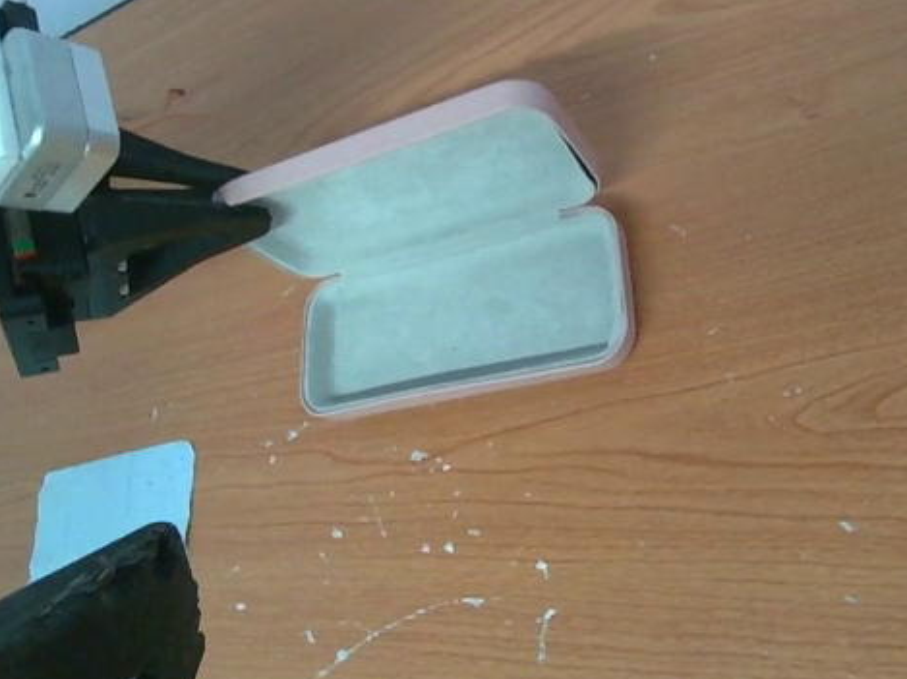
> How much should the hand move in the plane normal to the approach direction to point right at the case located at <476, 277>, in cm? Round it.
left 4 centimetres / down 8 centimetres
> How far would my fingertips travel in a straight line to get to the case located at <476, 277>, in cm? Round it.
26 centimetres
